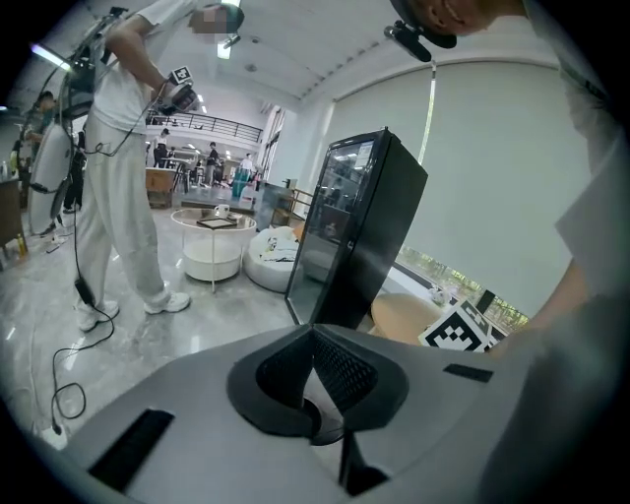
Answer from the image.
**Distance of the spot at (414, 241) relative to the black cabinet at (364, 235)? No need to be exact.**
About 0.8 metres.

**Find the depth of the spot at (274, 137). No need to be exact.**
About 4.5 metres.

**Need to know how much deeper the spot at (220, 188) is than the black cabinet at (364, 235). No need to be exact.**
About 3.9 metres.

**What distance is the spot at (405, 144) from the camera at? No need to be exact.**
About 1.0 metres.

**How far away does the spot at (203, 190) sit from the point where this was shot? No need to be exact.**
About 3.6 metres.

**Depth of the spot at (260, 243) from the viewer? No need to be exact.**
About 1.4 metres.

